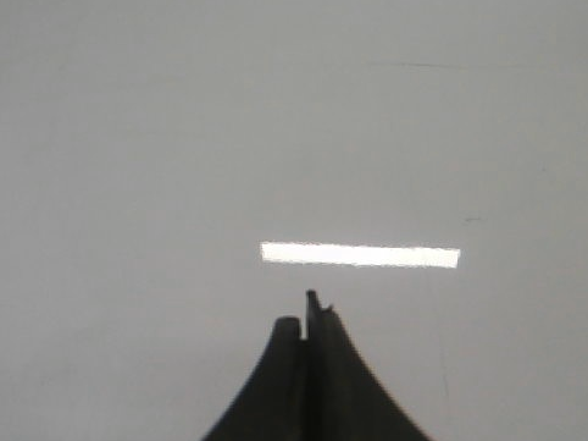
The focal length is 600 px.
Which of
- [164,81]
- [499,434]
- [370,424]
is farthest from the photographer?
[164,81]

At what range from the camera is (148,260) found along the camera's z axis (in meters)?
0.37

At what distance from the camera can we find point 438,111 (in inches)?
14.68

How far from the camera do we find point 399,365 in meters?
0.35

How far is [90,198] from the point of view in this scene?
1.230 ft

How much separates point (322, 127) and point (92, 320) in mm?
182

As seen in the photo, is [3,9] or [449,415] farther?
[3,9]

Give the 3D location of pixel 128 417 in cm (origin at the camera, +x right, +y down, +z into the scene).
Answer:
(-9.6, 11.3, 35.6)

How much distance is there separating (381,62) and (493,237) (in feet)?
0.42

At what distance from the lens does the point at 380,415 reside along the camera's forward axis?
7.9 centimetres

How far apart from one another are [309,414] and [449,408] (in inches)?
11.14

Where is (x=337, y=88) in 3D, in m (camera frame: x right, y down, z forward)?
(0.028, -0.084, 0.379)

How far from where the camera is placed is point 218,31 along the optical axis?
388 millimetres

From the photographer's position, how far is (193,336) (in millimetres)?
360

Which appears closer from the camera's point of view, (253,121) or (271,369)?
(271,369)

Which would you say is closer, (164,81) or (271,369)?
(271,369)

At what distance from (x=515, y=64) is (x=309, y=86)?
130 millimetres

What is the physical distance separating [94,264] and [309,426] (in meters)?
0.30

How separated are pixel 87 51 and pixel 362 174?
0.20 m

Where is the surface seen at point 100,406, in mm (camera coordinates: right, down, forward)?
(-112, 107, 357)

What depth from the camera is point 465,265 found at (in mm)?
358

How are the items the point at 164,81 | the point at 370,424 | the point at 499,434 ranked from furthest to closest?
the point at 164,81, the point at 499,434, the point at 370,424

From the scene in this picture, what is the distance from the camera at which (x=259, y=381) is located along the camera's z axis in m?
0.09
